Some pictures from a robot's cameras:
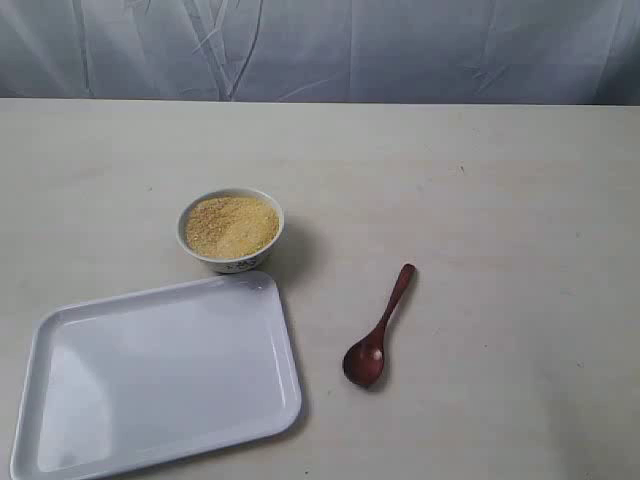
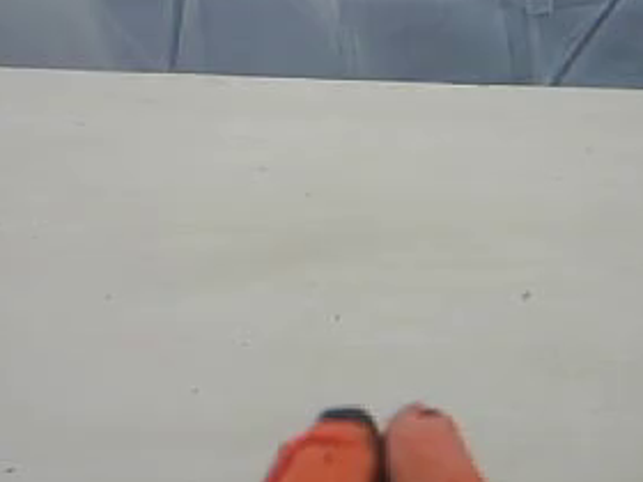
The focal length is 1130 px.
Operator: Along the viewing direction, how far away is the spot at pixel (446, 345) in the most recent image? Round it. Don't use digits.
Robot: Forty-eight centimetres
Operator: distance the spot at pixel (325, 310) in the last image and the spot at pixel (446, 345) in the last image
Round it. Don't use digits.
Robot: Six centimetres
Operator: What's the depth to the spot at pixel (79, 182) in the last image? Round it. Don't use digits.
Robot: Sixty-one centimetres
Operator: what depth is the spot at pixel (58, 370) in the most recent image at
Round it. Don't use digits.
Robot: Forty-seven centimetres
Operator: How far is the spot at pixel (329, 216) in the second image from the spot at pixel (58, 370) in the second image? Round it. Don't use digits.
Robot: Seventeen centimetres
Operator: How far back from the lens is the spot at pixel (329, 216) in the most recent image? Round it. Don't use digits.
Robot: Fifty-eight centimetres
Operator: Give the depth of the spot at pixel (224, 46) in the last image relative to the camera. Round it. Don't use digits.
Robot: Eighty-six centimetres
